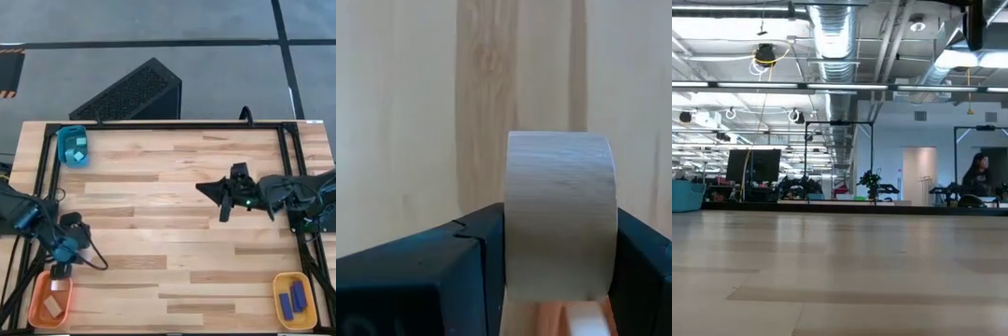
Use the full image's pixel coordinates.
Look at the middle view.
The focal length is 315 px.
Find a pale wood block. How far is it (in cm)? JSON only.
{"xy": [559, 215], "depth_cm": 8.4}
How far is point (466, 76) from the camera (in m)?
0.24
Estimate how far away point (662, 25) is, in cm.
27.9
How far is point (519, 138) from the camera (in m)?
0.10
